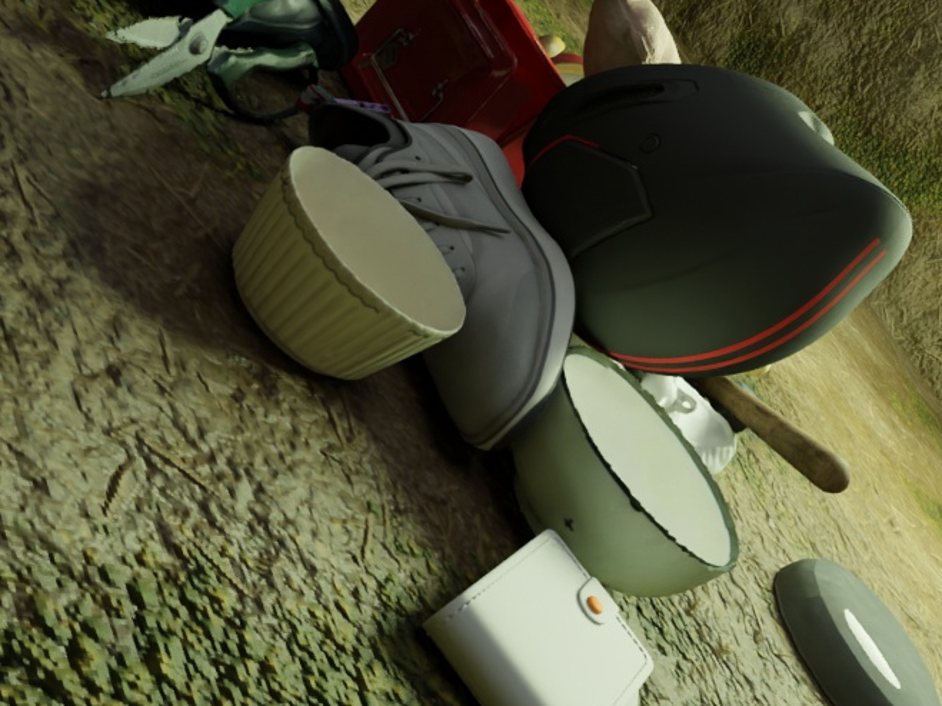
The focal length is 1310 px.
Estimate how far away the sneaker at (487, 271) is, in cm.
73.9
